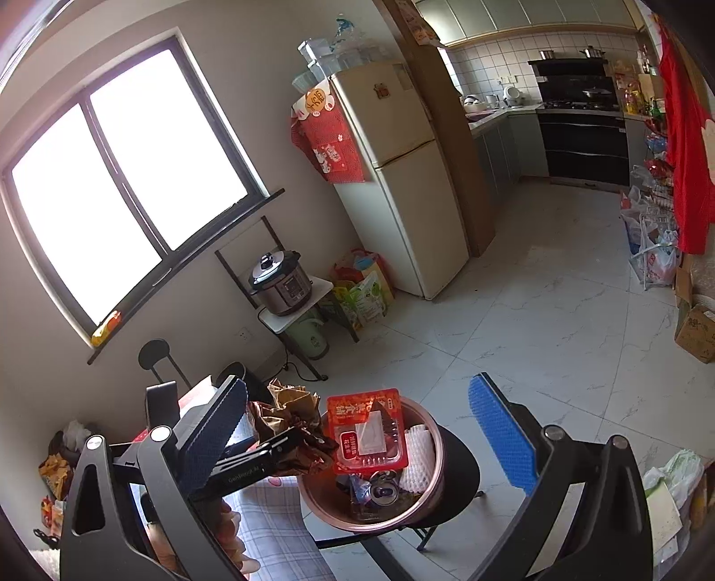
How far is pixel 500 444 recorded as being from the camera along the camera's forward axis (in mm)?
81

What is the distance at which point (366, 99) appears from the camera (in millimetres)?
1003

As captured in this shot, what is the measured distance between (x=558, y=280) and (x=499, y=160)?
1.34m

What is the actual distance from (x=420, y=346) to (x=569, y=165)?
2.29 metres

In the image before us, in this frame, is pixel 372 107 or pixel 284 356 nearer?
pixel 372 107

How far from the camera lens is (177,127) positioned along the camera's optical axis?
3.725 ft

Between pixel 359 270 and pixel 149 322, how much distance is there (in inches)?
50.46

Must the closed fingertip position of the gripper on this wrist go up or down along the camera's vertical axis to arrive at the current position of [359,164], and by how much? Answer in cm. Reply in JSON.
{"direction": "up", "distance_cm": 67.3}

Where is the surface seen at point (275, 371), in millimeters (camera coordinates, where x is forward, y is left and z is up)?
(1717, 531, -487)

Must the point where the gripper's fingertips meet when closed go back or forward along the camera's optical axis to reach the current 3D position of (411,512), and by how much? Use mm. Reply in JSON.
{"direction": "forward", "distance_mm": 162}

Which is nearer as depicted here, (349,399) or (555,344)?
(349,399)

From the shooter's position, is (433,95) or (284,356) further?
(284,356)

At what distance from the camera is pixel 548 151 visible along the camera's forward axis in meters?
1.88

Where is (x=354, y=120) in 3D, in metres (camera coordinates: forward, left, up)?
(1.037, 0.007, 0.781)

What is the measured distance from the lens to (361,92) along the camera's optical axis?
38.43 inches

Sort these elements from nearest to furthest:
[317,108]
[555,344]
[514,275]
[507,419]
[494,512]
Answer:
[507,419] → [494,512] → [555,344] → [317,108] → [514,275]

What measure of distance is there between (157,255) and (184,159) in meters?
0.59

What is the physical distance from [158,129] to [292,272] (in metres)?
1.23

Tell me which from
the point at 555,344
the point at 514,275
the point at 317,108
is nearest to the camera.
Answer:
the point at 555,344

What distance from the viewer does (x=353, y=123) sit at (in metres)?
1.06

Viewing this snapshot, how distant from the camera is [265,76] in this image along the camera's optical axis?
1184 millimetres

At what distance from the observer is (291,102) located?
1331mm

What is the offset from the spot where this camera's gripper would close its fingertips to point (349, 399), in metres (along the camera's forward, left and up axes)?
(0.311, 0.012, -0.136)

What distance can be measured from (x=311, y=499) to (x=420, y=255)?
129.8 cm

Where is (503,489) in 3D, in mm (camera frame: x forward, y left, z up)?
(701, -528, -688)

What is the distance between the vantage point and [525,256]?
1.55m

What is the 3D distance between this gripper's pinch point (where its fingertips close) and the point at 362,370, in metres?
1.38
